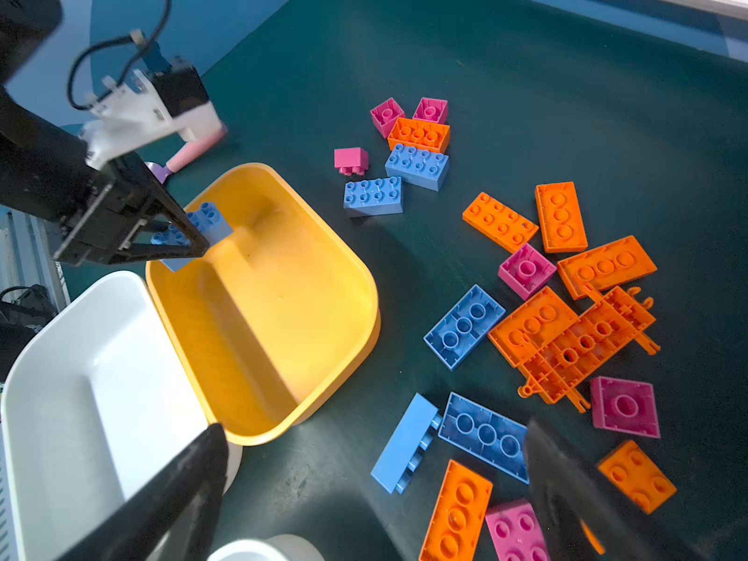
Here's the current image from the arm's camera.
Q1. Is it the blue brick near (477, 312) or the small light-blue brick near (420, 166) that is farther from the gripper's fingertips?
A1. the small light-blue brick

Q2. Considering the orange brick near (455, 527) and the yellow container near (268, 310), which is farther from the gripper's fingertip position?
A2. the yellow container

